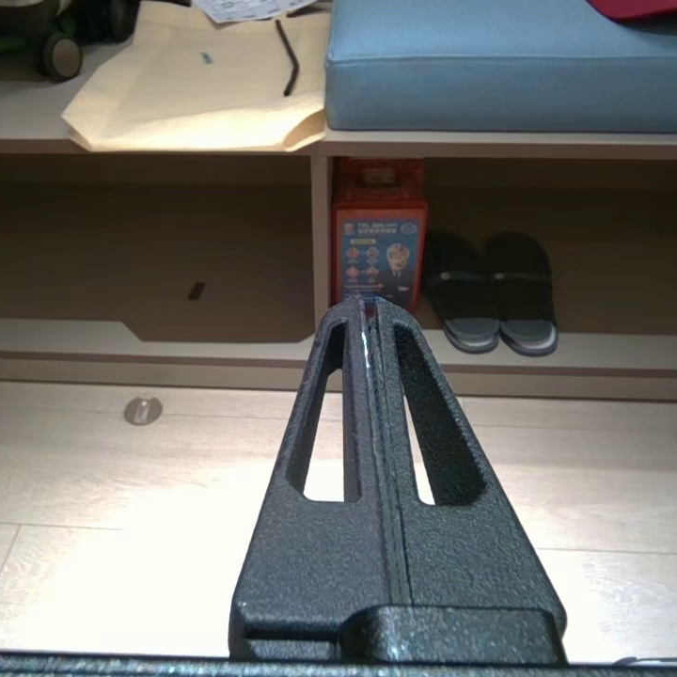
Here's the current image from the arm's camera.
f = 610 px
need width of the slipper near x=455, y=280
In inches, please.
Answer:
4.0 inches
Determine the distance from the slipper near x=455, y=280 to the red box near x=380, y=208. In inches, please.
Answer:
Approximately 8.0 inches.
